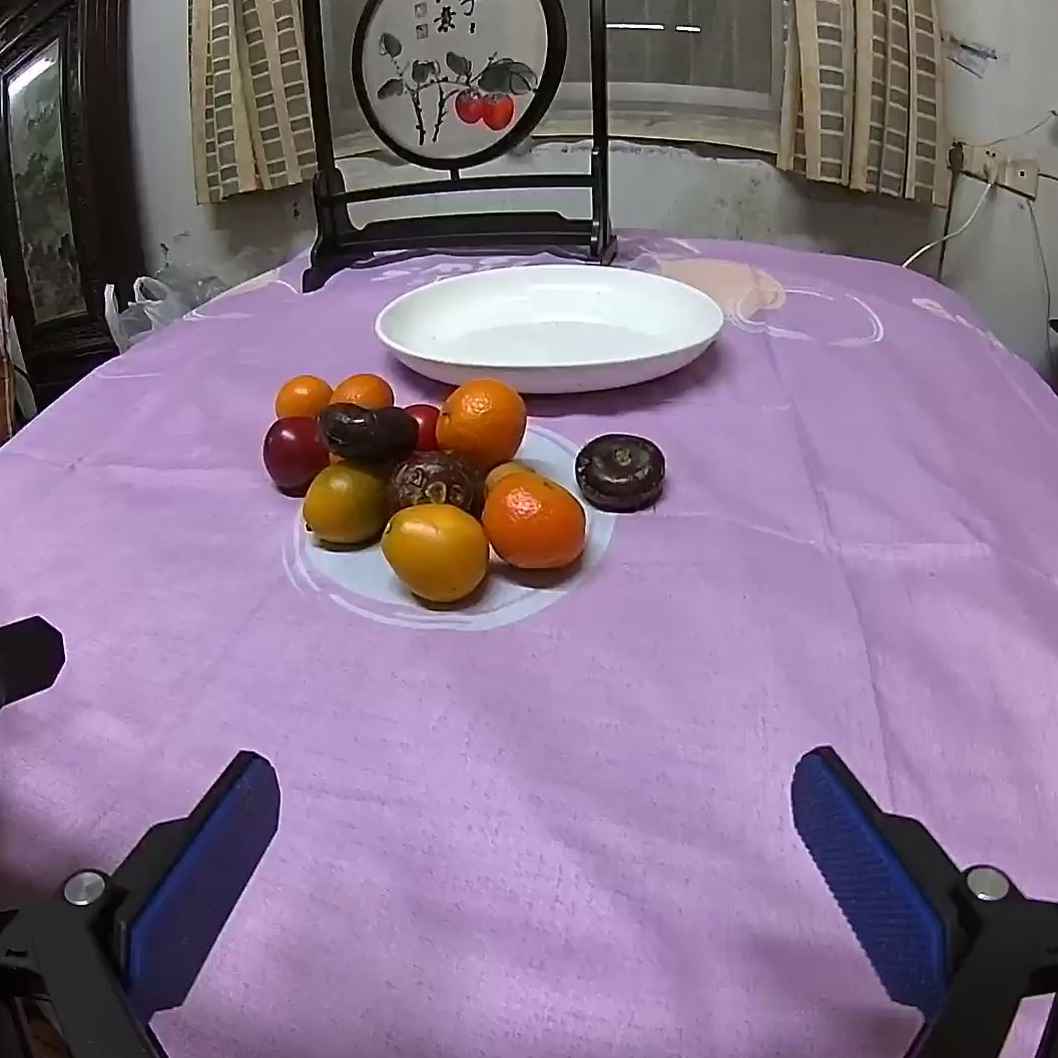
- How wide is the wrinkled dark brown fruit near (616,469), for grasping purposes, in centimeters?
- 4.2 cm
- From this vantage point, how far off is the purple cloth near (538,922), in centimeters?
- 14.5 cm
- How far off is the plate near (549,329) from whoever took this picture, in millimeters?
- 467 mm
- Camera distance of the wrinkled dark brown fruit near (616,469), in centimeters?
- 28.6 cm
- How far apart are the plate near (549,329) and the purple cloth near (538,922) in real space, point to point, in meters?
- 0.435 m
